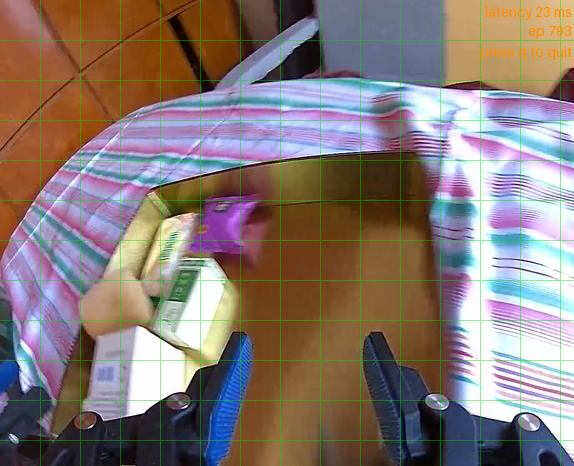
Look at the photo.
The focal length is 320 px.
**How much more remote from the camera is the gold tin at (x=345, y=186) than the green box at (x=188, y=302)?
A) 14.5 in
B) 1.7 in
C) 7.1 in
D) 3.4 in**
B

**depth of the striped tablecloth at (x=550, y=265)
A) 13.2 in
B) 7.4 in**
B

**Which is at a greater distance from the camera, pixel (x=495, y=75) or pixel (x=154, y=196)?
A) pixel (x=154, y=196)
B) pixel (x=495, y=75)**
B

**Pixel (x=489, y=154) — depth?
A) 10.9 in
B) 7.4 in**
A

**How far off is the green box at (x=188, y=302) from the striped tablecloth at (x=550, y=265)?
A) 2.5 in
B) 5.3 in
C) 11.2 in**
C

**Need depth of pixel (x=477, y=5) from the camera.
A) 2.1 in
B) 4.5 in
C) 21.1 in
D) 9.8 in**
C

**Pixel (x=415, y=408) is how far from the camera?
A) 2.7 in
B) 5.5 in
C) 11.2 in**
A

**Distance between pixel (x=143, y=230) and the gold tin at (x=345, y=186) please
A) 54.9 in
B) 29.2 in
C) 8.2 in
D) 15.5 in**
C

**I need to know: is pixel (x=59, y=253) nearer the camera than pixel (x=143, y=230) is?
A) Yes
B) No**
B

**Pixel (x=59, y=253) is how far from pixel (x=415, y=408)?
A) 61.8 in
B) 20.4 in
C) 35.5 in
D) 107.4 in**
B

